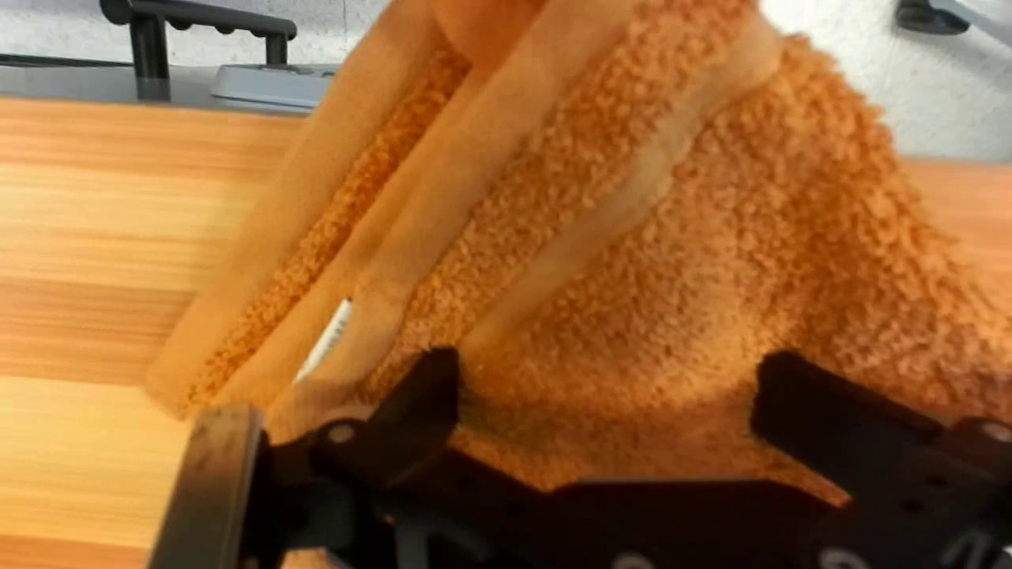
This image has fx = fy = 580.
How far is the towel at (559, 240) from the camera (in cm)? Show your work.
Physical size: about 15.3 cm
Endpoints: (244, 228), (958, 256)
Apparent size = sqrt((958 - 244)^2 + (256 - 228)^2) = 715 px
Depth = focal length * physical size / apparent size = 580 * 15.3 / 715 = 12.4 cm
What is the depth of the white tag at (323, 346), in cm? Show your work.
Physical size: about 2.3 cm
Endpoints: (302, 380), (351, 302)
Apparent size = sqrt((351 - 302)^2 + (380 - 302)^2) = 92 px
Depth = focal length * physical size / apparent size = 580 * 2.3 / 92 = 14.5 cm
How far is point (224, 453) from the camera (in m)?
0.095
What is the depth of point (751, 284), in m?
0.129
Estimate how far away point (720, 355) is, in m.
0.133
